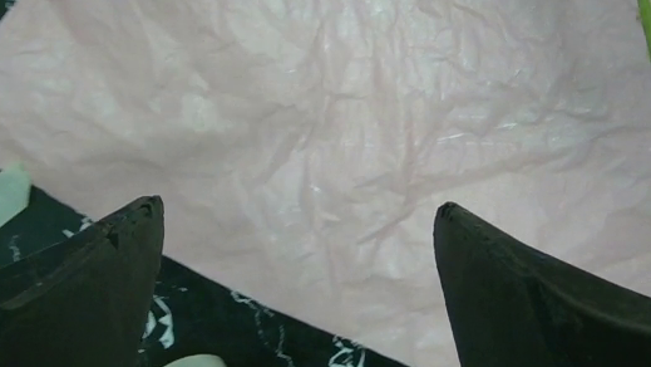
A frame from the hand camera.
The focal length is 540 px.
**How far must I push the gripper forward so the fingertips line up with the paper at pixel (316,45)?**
The paper at pixel (316,45) is 6.4 inches ahead.

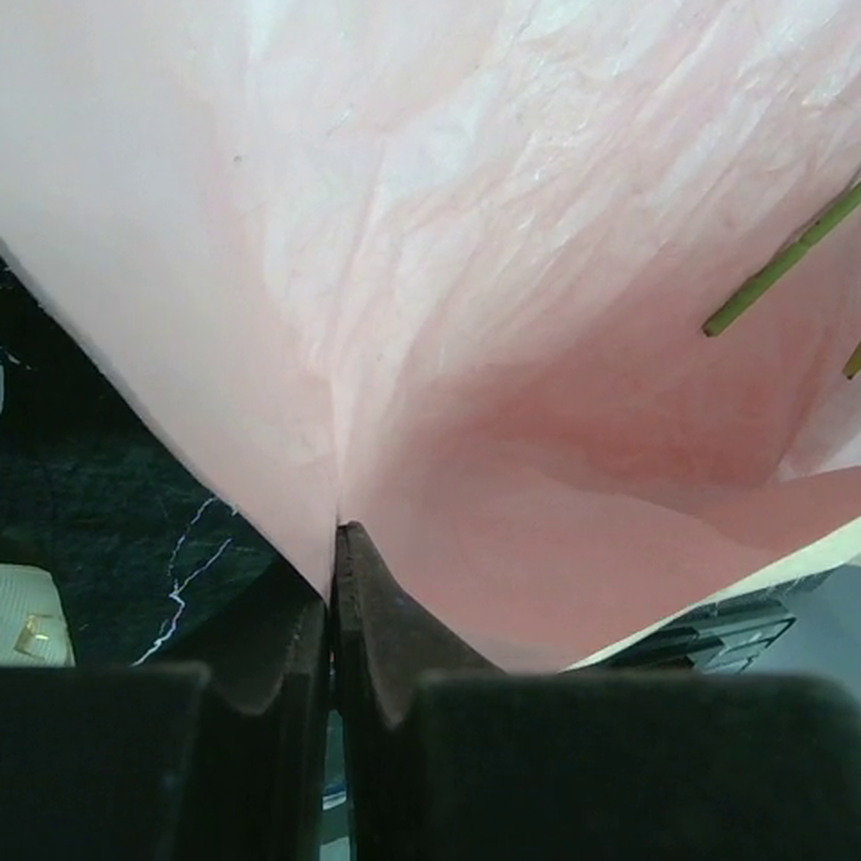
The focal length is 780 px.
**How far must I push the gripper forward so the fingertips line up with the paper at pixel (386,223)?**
The paper at pixel (386,223) is 1.5 inches ahead.

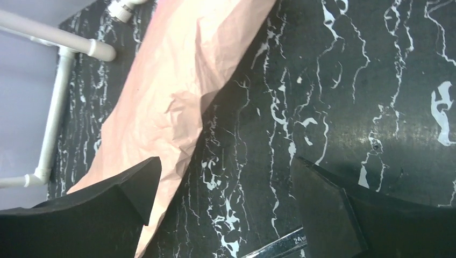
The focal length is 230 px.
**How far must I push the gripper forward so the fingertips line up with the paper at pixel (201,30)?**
The paper at pixel (201,30) is 6.0 inches ahead.

